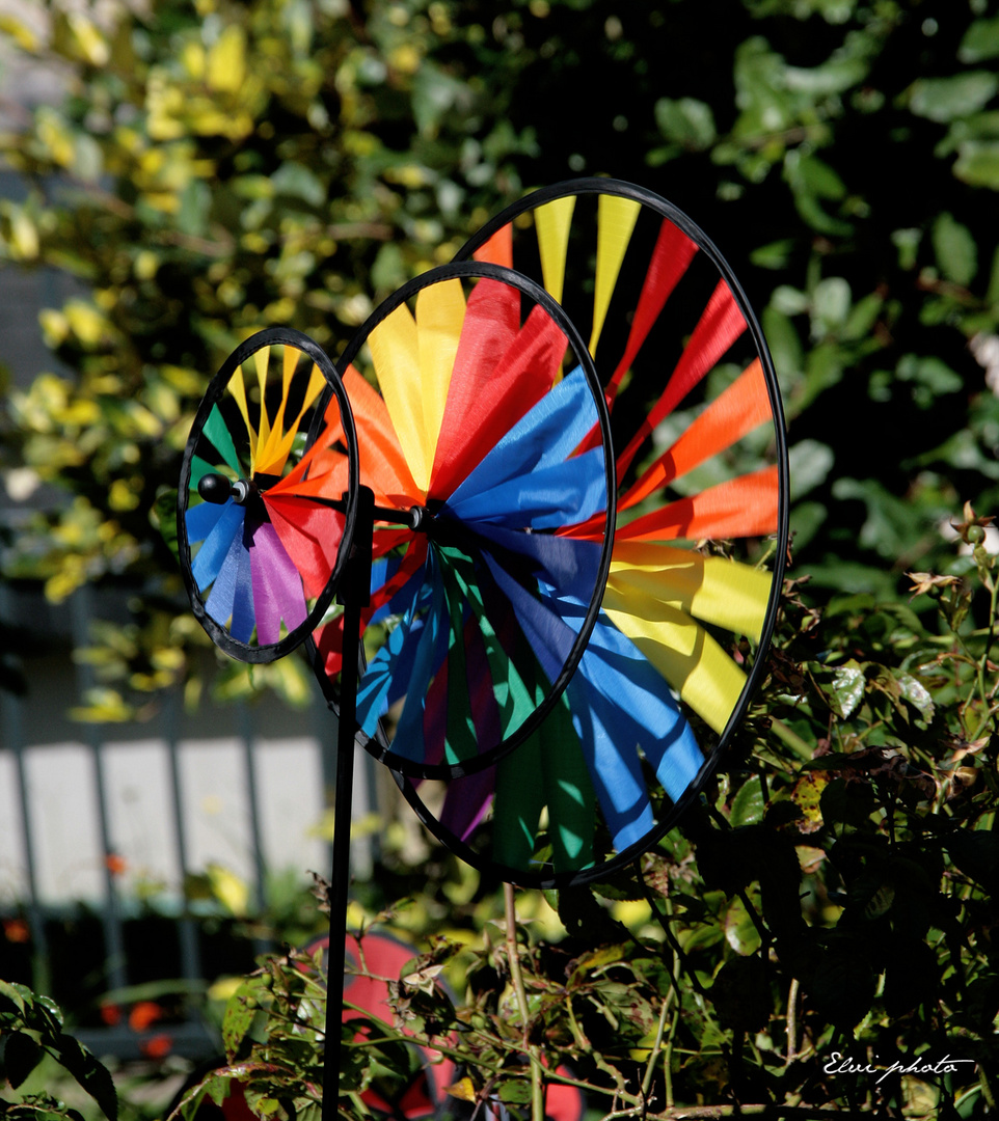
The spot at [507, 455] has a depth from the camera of 728 millimetres.
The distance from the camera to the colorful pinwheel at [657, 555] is 764 millimetres.
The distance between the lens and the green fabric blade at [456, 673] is 752 millimetres.
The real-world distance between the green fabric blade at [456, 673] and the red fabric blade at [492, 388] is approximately 143 millimetres.
